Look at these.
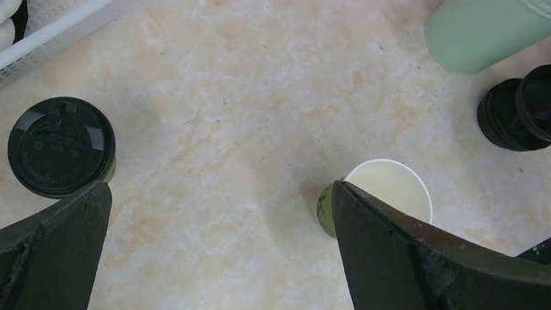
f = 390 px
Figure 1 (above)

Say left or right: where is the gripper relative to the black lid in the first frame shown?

right

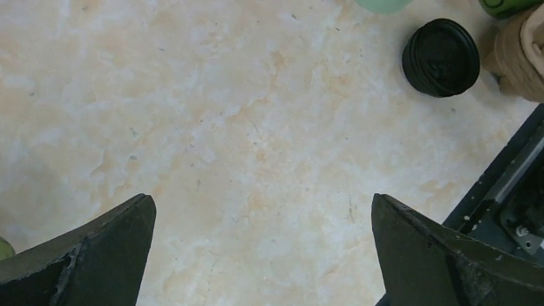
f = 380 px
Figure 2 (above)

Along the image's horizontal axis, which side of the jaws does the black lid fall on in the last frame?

right

